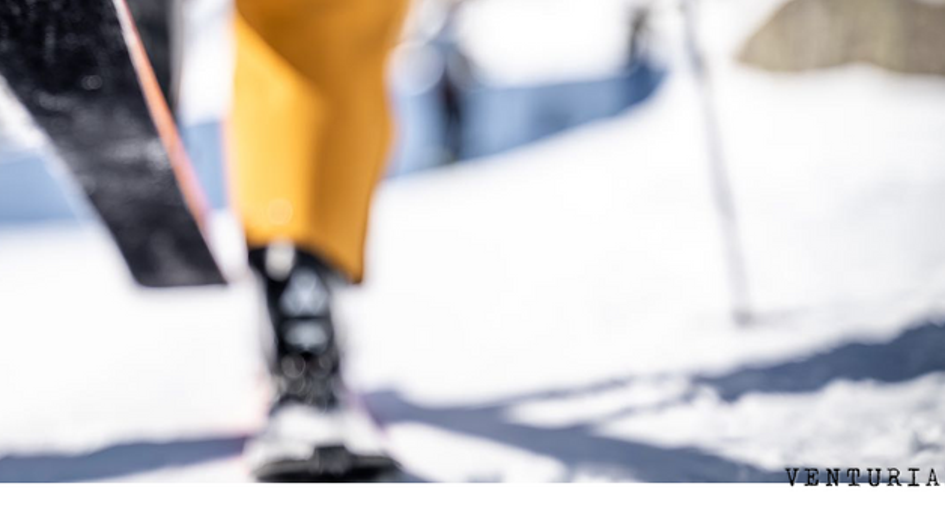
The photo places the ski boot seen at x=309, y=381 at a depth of 1.23 m.
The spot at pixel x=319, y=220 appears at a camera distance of 1.24 m.
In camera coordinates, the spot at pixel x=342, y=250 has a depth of 1.25 m.
